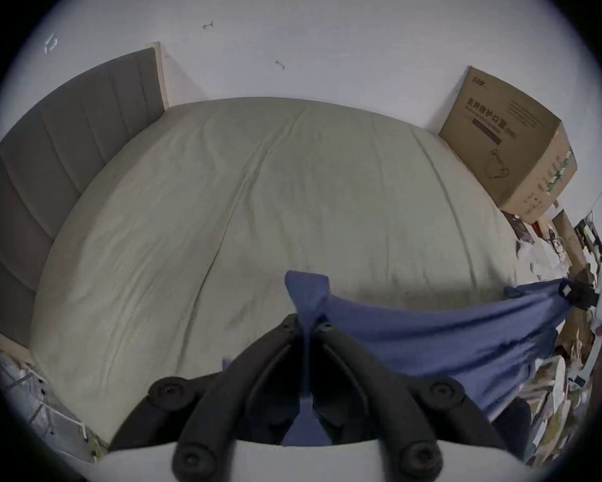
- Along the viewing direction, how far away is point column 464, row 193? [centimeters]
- 46.2 centimeters
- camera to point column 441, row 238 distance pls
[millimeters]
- 330 millimeters
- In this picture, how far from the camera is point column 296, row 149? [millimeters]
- 439 millimeters
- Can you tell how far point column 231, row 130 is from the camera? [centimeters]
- 48.5 centimeters
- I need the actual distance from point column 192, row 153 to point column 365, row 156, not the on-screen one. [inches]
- 18.0 inches
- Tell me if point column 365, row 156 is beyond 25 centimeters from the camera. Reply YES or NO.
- YES
